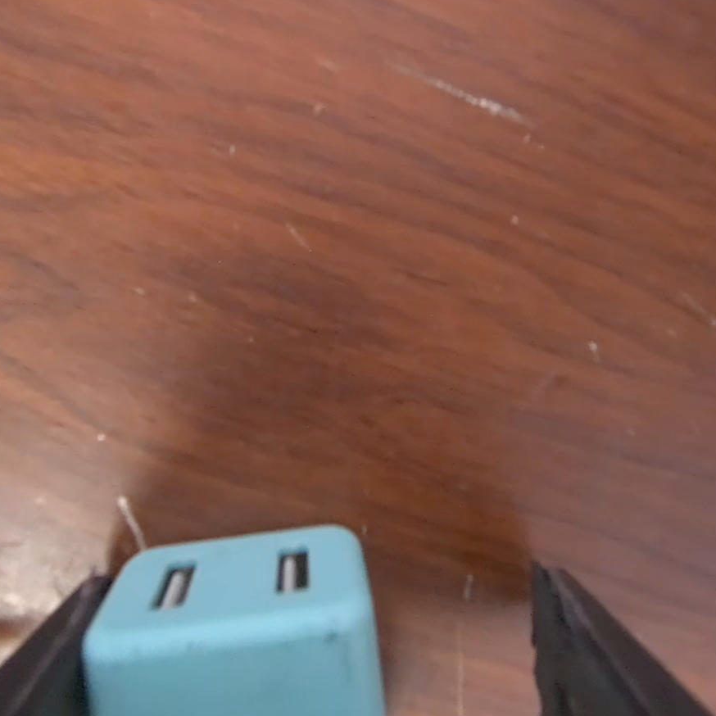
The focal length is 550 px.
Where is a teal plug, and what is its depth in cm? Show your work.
Location: (230, 659)
Edge pixels: (87, 681), (378, 652)
Apparent size = sqrt((378 - 87)**2 + (681 - 652)**2) = 292 px
Physical size ~ 3.7 cm
Distance = focal length * physical size / apparent size = 550 * 3.7 / 292 = 7.0 cm
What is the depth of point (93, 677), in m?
0.069
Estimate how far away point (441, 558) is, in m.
0.095
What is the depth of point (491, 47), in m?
0.085
